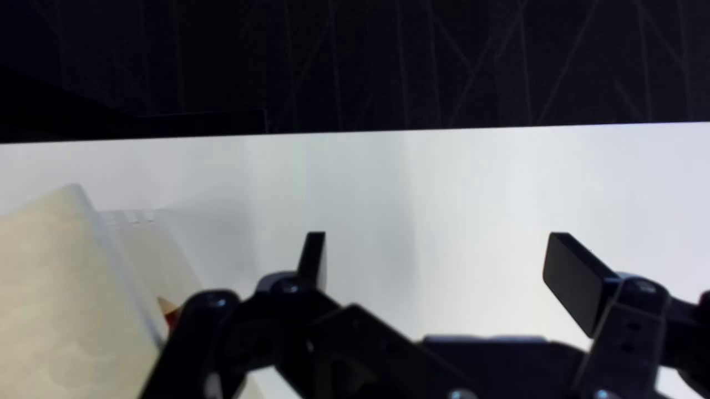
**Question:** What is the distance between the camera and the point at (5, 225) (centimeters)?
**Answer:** 10.6

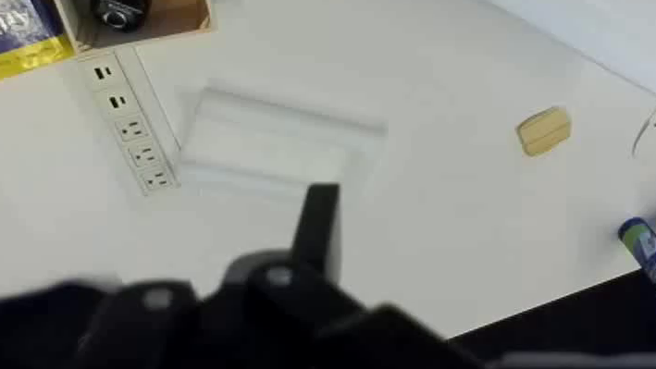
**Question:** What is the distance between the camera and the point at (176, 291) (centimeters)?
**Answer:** 11.4

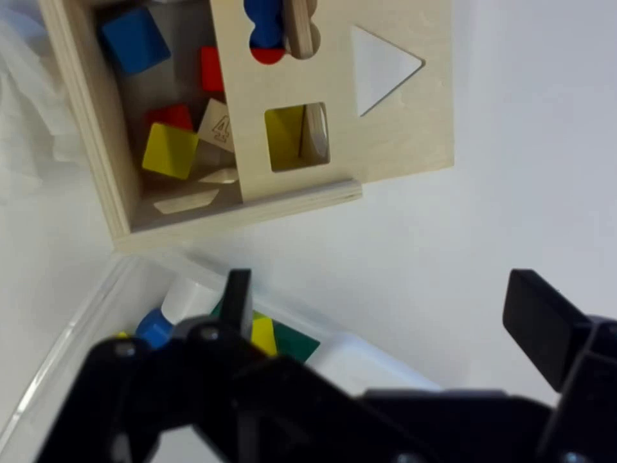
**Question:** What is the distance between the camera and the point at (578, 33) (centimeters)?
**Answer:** 43.2

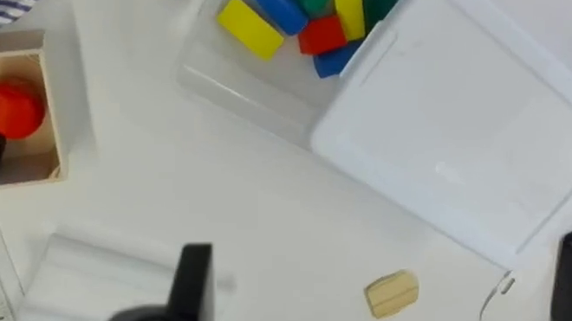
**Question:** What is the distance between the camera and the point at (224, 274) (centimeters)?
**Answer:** 78.7

